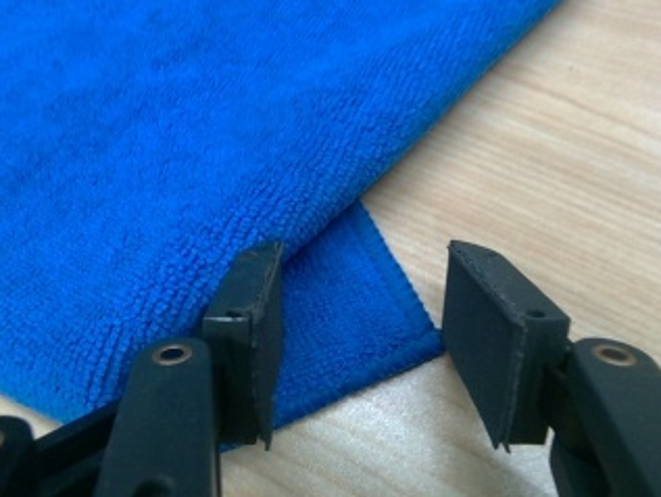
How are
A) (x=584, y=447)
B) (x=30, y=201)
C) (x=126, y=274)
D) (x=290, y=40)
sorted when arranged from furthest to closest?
(x=290, y=40)
(x=30, y=201)
(x=126, y=274)
(x=584, y=447)

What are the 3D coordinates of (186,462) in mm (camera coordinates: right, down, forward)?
(-16, 23, 49)

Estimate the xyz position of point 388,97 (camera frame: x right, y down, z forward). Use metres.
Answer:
(0.016, -0.042, 0.125)

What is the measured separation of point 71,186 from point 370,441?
10.1cm

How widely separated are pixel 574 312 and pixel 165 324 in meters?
0.096

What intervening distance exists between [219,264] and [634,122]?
13.1 cm

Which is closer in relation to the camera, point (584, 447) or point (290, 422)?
point (584, 447)

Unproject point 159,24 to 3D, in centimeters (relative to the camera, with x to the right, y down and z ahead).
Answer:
(-6.5, -8.5, 17.0)

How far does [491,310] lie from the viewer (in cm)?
7.4

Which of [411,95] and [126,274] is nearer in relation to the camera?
[126,274]

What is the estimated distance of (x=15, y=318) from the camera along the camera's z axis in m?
0.095

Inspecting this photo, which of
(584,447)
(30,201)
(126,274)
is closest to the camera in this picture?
(584,447)

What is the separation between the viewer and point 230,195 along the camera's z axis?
0.350 feet

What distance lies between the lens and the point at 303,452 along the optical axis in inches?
3.97

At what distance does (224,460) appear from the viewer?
10.1 centimetres

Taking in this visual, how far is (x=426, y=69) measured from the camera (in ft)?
0.432

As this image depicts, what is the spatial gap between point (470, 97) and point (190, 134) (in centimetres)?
8.9

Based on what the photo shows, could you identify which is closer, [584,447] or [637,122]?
[584,447]

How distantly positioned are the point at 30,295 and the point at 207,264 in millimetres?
40

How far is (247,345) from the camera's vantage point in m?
0.069

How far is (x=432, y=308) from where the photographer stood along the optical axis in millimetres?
106

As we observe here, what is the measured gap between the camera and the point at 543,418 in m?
0.070
